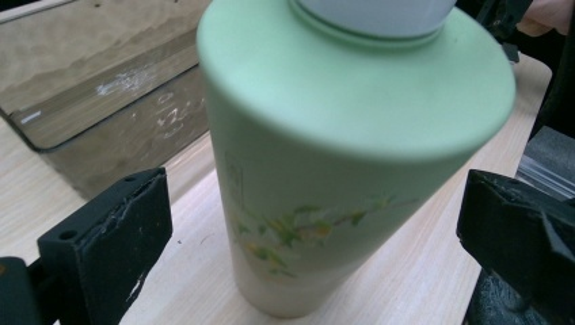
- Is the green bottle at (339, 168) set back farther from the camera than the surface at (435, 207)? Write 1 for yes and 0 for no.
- 0
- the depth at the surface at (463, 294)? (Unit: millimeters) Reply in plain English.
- The range from the camera to the surface at (463, 294) is 215 mm.
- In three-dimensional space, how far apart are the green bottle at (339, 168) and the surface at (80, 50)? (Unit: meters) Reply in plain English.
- Measured in 3D, the distance from the green bottle at (339, 168) to the surface at (80, 50) is 0.335 m.
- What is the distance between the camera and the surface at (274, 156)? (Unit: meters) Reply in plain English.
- The camera sees the surface at (274, 156) at a depth of 0.064 m.
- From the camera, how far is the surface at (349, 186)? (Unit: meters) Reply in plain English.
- The surface at (349, 186) has a depth from the camera of 0.064 m.
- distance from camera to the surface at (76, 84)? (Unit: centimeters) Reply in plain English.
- In camera coordinates, the surface at (76, 84) has a depth of 30.4 cm.
